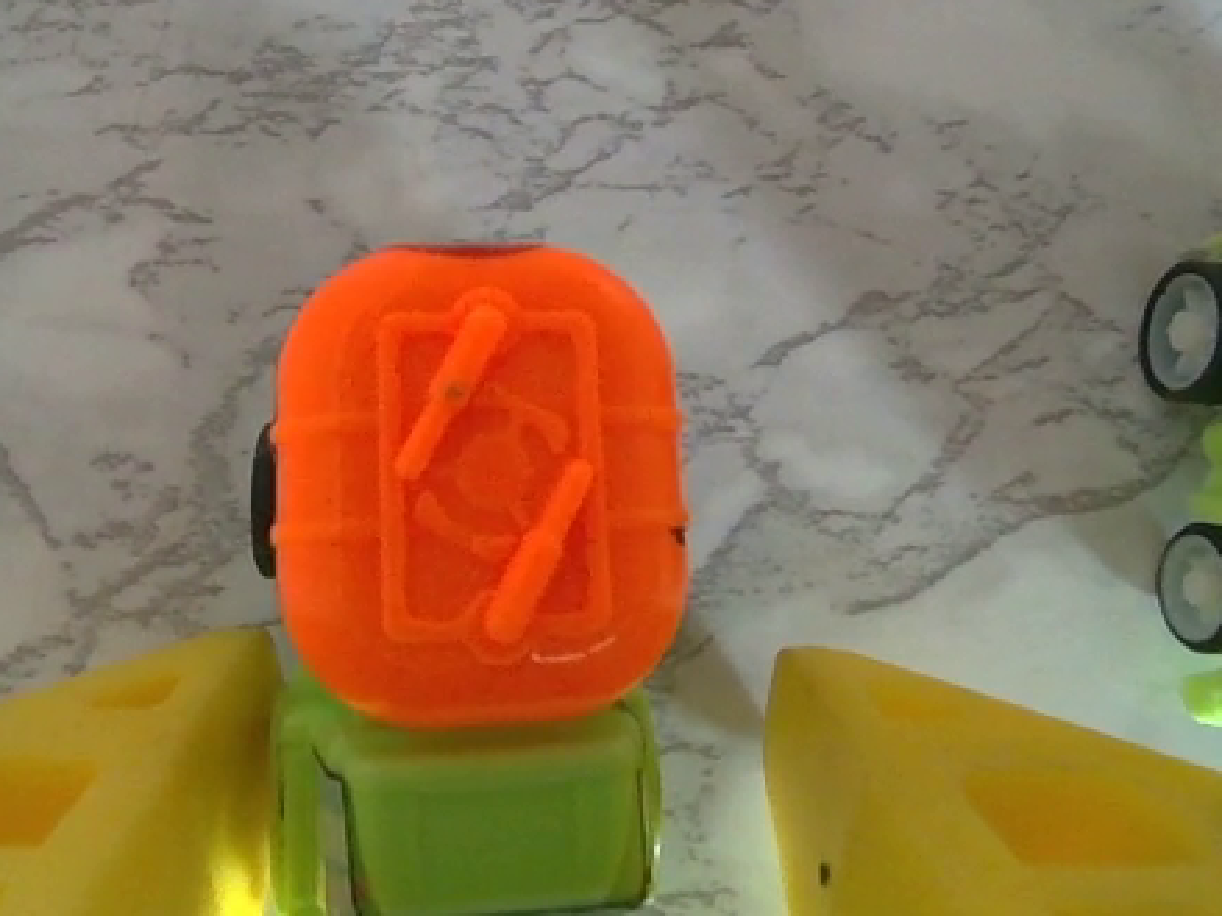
Q: Hey, how wide's the orange toy? Answer in cm.
A: Approx. 2.8 cm
Q: The orange-topped green toy truck located at (469, 460) is how far from the camera? Answer in cm.
A: Approx. 7.5 cm
